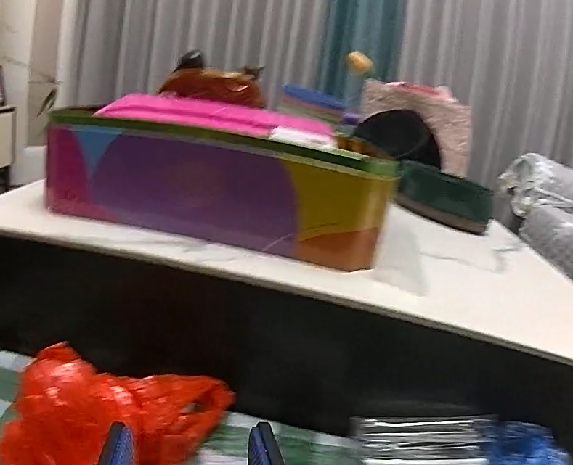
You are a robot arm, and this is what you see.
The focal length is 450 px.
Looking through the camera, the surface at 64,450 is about 144 mm away.
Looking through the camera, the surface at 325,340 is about 258 mm away.
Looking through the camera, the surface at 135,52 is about 1950 mm away.
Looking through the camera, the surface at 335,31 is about 1873 mm away.
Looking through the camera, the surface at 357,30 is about 1827 mm away.
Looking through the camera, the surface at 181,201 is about 280 mm away.
